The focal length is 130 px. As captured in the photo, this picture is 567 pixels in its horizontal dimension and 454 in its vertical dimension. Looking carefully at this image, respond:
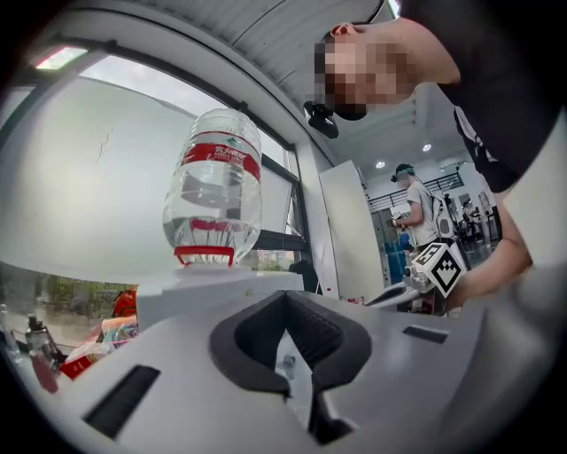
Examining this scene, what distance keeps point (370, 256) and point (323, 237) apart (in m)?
0.490

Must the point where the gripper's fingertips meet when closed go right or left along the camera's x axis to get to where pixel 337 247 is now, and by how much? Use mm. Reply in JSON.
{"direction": "right", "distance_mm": 514}

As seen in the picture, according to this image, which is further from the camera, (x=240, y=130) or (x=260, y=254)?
(x=260, y=254)

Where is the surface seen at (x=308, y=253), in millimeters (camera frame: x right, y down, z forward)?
(270, 283, 1401)

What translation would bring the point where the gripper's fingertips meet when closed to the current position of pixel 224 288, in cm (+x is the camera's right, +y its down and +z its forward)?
(-8.2, 2.5, 4.2)

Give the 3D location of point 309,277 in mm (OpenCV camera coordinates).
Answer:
(211, 415, 1029)

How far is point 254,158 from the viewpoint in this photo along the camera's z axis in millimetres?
319

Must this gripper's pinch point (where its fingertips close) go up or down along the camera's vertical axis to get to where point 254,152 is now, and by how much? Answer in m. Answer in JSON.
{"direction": "up", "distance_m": 0.248}

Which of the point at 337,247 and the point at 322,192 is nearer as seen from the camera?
the point at 337,247

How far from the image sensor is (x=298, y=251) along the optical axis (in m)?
1.459

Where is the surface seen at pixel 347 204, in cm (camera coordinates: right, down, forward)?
(62.8, -22.0, 122.5)

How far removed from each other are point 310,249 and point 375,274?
678mm

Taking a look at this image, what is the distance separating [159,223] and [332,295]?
1.357 m

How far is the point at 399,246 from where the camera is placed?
2244 millimetres

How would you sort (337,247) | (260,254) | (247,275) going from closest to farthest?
(247,275)
(260,254)
(337,247)

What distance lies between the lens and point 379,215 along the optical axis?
4.820ft

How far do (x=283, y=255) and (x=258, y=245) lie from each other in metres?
0.397

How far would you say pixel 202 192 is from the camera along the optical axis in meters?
0.211

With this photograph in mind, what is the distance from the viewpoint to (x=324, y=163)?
2019mm

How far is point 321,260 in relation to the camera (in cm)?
131.4

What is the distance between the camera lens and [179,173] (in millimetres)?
218

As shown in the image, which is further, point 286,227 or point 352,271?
point 286,227

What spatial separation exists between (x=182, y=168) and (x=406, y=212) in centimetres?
741.9

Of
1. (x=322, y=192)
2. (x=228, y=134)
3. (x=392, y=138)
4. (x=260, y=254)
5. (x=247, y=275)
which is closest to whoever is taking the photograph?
(x=247, y=275)

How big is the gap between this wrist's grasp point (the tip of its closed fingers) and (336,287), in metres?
1.249

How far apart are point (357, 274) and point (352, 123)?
2.237 metres

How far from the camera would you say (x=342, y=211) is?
125.3 centimetres
